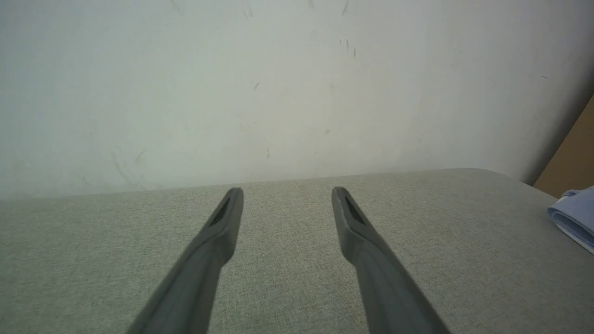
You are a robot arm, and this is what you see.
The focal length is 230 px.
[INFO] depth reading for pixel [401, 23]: 0.43 m
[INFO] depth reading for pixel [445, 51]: 0.48 m
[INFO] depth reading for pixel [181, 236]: 0.24 m
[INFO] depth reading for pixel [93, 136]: 0.36 m
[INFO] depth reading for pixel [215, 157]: 0.45 m
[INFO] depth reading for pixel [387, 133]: 0.54 m
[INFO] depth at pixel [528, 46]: 0.55 m
